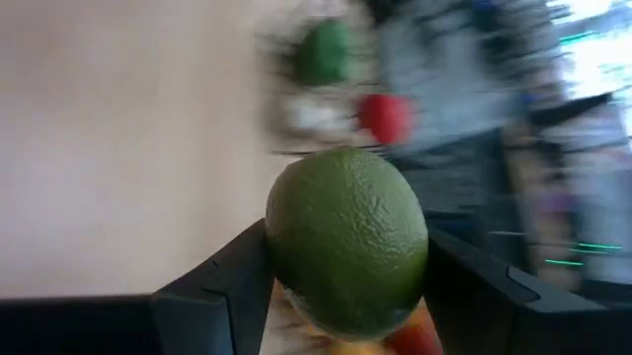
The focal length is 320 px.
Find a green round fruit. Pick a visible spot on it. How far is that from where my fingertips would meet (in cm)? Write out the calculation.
Where the fingertips would meet: pixel (349, 234), depth: about 10.9 cm
Green round fruit: pixel (346, 242), depth: about 7.6 cm
Ahead = object depth - fingertip depth = 7.6 - 10.9 = -3.3 cm
Right of the fingertips: about -0.4 cm
Down from the fingertips: about -0.4 cm
Total distance = sqrt(ahead^2 + right^2 + down^2) = sqrt((-3.3)^2 + (-0.4)^2 + (-0.4)^2) = 3.3 cm
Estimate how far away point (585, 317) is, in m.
0.05
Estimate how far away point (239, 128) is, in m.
0.32
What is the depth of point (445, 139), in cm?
279.2
